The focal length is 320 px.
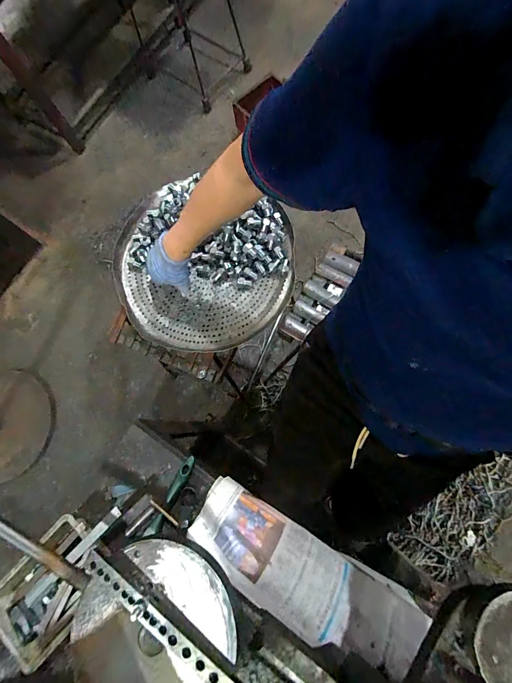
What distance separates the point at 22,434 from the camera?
4.271 feet

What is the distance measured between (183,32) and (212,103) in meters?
0.504

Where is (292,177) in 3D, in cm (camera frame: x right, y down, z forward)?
(3.4, -15.3, 29.5)

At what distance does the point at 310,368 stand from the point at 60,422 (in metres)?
1.230

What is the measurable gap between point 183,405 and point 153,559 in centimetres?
95.8

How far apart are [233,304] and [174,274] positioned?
0.140m

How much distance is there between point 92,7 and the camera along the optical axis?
1928 mm

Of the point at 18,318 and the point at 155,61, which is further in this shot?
the point at 155,61

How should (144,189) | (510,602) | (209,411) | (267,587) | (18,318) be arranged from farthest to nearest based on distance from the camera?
(144,189)
(18,318)
(209,411)
(267,587)
(510,602)

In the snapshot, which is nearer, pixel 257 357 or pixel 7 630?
pixel 7 630

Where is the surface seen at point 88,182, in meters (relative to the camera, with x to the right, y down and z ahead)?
(-0.849, -0.806, 1.600)

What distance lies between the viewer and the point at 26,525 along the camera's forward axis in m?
1.208

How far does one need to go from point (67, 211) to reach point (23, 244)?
28.0 cm

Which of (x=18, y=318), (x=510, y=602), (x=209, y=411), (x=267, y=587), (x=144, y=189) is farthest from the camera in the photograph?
(x=144, y=189)

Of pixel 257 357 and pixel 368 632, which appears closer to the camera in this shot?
pixel 368 632

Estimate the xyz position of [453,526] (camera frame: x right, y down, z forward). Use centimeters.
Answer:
(63.8, 59.8, 101.9)

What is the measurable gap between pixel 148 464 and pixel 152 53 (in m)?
2.198

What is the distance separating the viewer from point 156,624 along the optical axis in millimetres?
343

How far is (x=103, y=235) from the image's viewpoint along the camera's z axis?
1.515 m

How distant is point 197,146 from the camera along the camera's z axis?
5.333 ft

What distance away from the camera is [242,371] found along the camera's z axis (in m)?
1.274

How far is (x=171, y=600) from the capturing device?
0.357 meters

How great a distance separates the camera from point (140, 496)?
1.737ft
